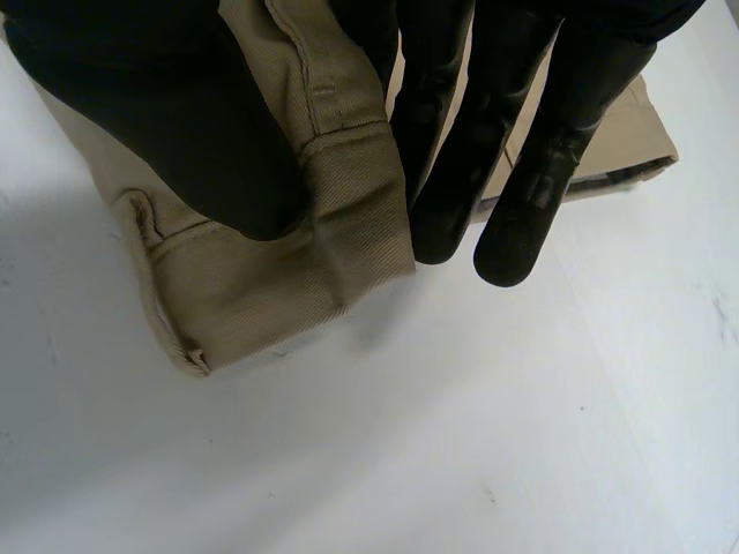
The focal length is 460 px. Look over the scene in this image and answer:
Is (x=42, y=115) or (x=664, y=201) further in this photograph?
(x=664, y=201)

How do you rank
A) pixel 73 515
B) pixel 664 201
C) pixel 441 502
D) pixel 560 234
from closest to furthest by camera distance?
pixel 73 515 < pixel 441 502 < pixel 560 234 < pixel 664 201

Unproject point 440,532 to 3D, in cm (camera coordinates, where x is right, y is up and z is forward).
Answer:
(2.9, -10.1, 17.6)

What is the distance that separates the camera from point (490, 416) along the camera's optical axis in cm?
20.0

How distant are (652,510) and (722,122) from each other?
1.283ft

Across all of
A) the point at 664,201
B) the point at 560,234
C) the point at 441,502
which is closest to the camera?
the point at 441,502

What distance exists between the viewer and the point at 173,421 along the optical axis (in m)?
0.143

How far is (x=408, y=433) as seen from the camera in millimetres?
179

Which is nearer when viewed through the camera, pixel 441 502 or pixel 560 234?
pixel 441 502

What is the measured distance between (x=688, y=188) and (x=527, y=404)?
0.875 feet

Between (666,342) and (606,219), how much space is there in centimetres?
8.6

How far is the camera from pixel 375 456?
0.560 ft

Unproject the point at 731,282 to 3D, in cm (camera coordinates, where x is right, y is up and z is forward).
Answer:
(28.8, -0.7, 35.4)

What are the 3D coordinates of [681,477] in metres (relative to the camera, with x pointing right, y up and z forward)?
(0.181, -0.117, 0.258)

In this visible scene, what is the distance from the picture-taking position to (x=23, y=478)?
0.408ft

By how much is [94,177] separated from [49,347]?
55 mm

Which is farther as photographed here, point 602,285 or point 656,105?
point 656,105

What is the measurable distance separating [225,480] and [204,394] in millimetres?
28

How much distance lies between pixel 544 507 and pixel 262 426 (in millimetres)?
137

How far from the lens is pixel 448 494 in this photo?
0.181 metres

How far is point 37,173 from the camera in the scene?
0.463 feet

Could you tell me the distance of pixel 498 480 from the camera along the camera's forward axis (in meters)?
0.195

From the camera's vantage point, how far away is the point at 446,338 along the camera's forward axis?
198 mm
